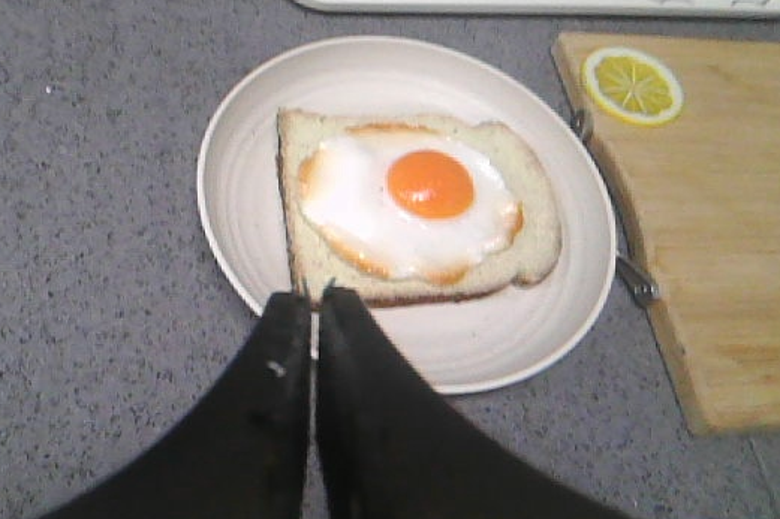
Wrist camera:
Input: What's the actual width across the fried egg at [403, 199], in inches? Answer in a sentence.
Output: For the fried egg at [403, 199], the width is 4.2 in.
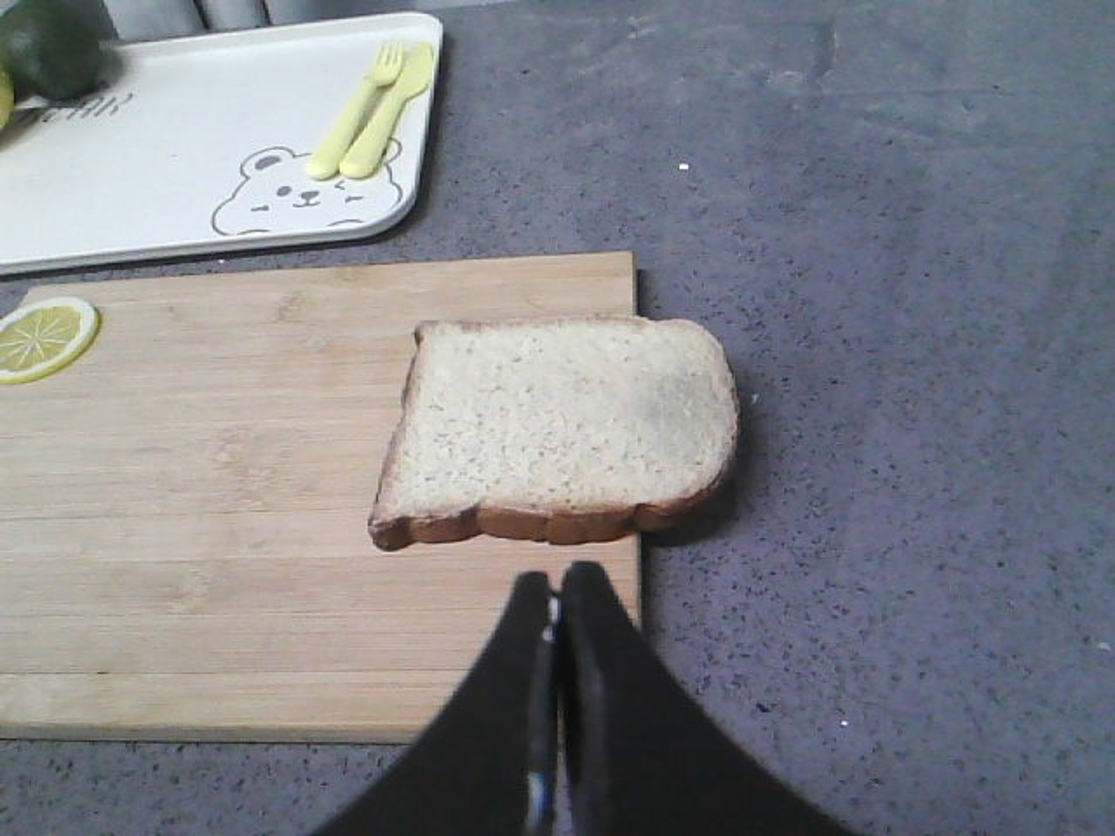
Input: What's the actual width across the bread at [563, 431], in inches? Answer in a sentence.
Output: For the bread at [563, 431], the width is 5.3 in.
